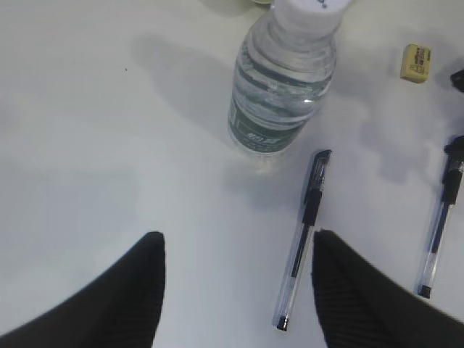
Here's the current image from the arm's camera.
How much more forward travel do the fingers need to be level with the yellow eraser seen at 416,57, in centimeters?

25.1

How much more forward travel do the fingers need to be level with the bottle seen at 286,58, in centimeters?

8.4

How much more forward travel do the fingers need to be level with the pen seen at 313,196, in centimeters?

17.1

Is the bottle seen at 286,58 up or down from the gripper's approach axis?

up

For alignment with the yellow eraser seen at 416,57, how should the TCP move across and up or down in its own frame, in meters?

0.169 right / 0.043 up

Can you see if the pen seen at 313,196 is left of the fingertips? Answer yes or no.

No

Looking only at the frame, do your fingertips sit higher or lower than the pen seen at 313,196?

Lower

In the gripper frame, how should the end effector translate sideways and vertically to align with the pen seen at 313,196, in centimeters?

6.5 right / 6.2 down

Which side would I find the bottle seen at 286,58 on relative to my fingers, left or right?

right

